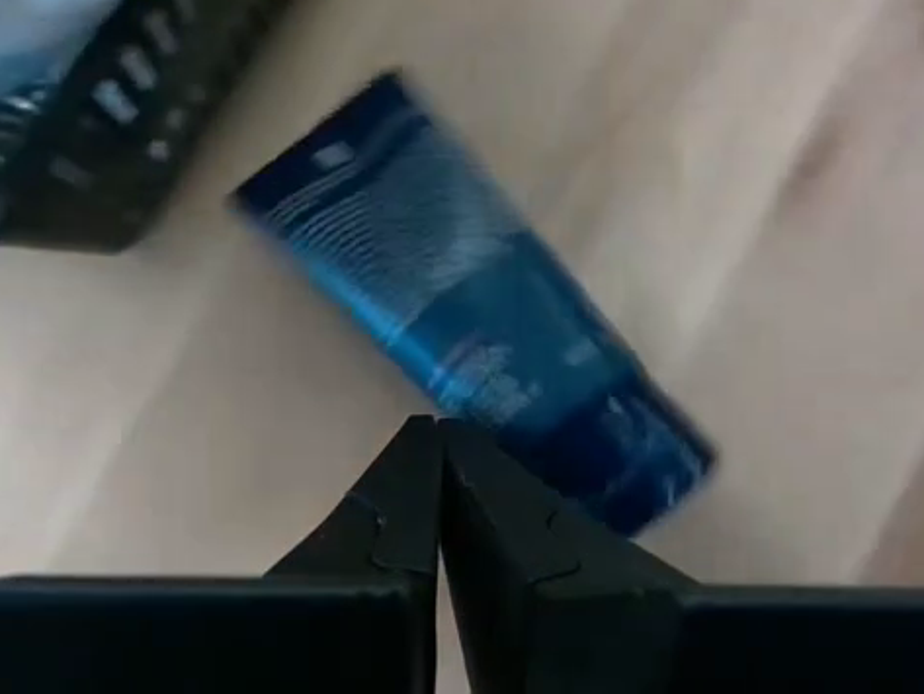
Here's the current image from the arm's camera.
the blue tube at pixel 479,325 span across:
1.4 in
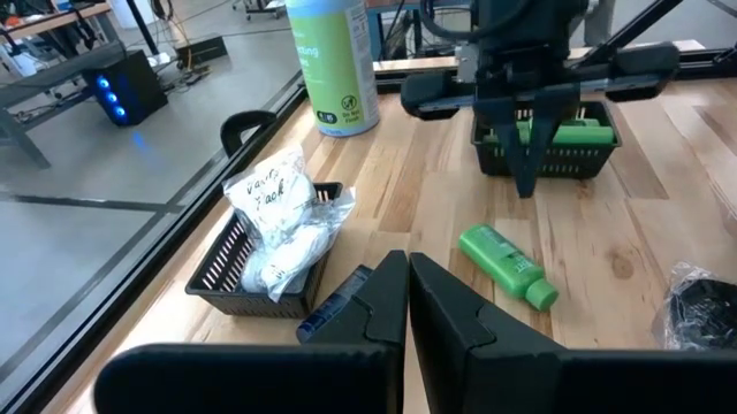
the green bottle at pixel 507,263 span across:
1.5 in
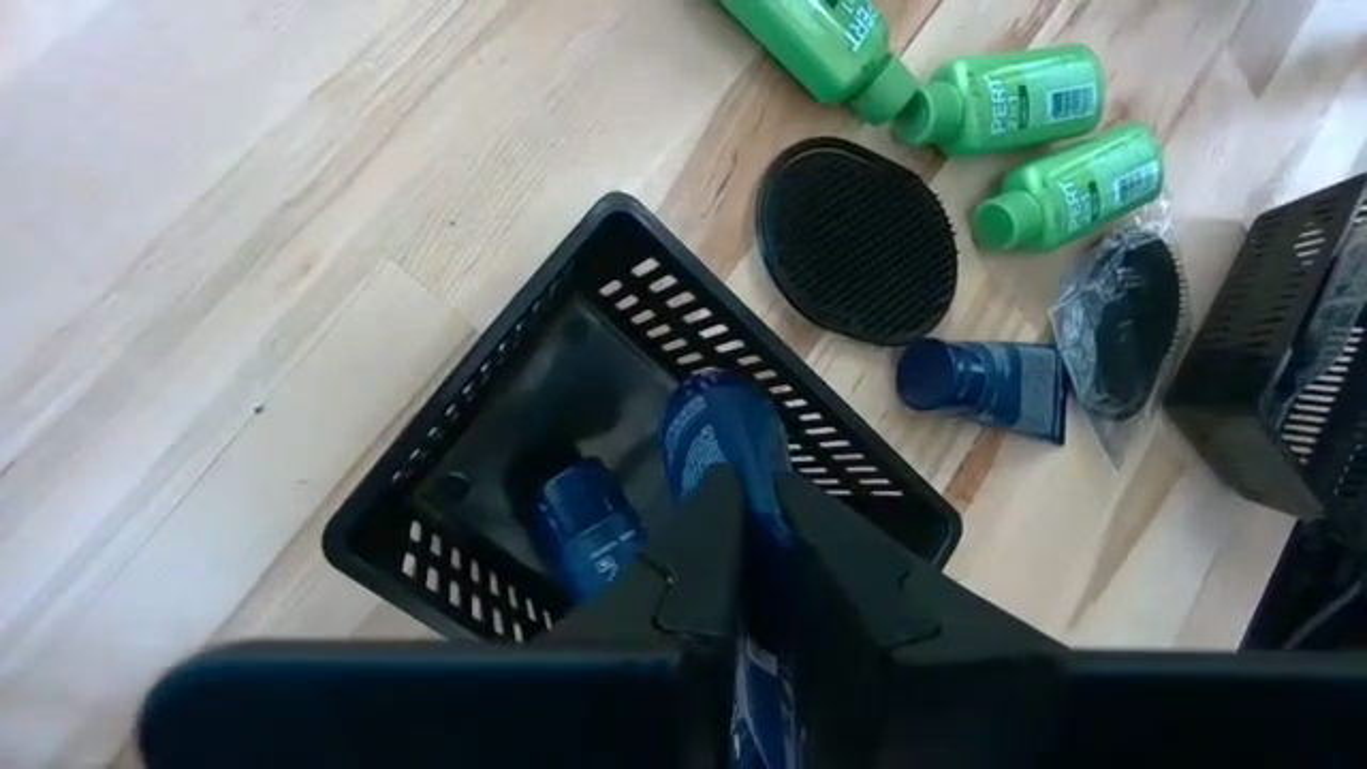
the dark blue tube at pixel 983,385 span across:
1.3 in
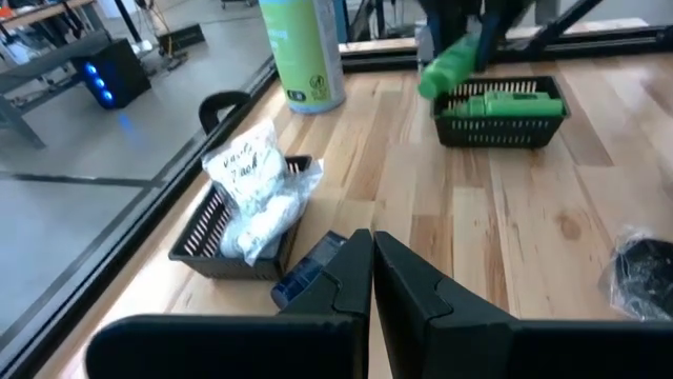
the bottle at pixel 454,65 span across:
1.5 in
